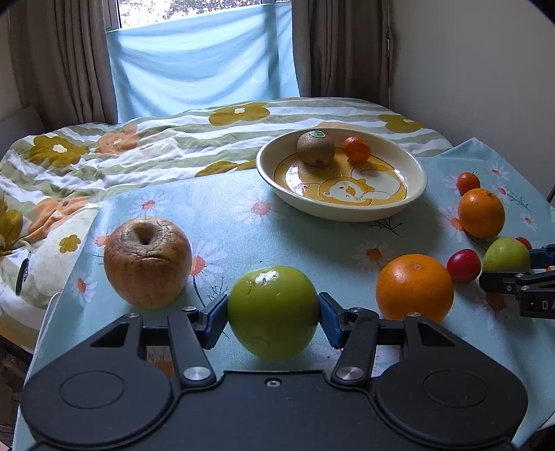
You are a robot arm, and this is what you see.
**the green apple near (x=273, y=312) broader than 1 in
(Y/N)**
Y

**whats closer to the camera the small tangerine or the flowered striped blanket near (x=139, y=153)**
small tangerine

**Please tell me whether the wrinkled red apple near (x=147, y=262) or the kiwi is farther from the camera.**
kiwi

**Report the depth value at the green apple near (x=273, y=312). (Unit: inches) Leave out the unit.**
4.7

